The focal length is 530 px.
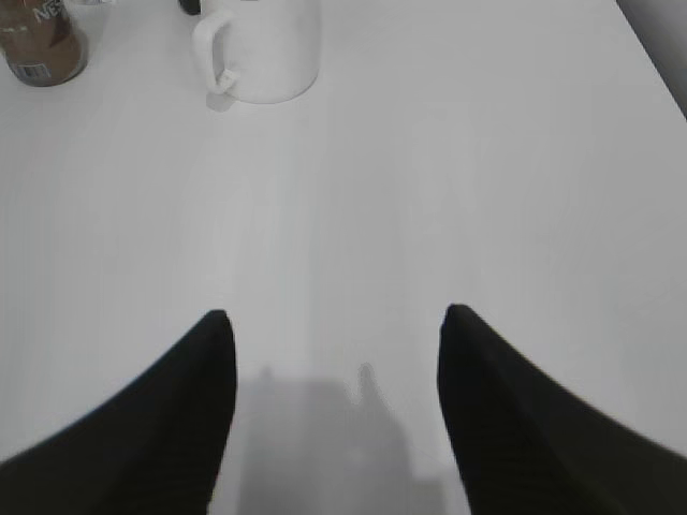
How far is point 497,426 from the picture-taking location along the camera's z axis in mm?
85

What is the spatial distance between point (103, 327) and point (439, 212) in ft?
0.707

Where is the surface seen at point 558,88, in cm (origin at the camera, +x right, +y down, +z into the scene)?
(17.0, -11.9, 42.3)

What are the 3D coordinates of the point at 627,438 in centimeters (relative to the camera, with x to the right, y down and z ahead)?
(3.8, 2.7, 7.1)

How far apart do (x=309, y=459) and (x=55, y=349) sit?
152 millimetres

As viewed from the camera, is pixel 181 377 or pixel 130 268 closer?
pixel 181 377

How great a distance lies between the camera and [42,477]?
6.2 centimetres

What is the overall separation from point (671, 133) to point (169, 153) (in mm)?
370

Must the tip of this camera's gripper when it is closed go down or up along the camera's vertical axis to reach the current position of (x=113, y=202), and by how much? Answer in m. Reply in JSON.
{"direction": "up", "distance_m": 0.049}

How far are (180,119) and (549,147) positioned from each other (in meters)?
0.273

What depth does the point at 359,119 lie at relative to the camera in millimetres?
398

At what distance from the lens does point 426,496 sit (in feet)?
0.831

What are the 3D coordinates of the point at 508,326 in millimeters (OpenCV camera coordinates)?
(93, 51, 304)

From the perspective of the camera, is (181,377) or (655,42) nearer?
(181,377)

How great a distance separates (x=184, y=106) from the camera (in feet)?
1.327

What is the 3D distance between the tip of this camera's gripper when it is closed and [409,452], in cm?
16.8

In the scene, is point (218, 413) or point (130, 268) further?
point (130, 268)

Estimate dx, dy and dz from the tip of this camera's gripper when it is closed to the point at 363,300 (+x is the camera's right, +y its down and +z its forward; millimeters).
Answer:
(12, 12, 190)

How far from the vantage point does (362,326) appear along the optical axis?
0.990 feet

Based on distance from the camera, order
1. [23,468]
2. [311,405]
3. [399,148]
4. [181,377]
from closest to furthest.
[23,468], [181,377], [311,405], [399,148]

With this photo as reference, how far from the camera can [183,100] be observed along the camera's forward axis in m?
0.409

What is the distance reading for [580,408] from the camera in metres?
0.079

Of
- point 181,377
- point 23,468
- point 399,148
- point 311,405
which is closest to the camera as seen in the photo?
point 23,468

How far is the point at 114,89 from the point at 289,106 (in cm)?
13.9

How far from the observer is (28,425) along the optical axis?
0.875 feet

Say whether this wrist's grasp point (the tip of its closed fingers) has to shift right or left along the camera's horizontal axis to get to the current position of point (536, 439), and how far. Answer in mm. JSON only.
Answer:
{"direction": "right", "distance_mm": 26}

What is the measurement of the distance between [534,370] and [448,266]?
0.780 feet
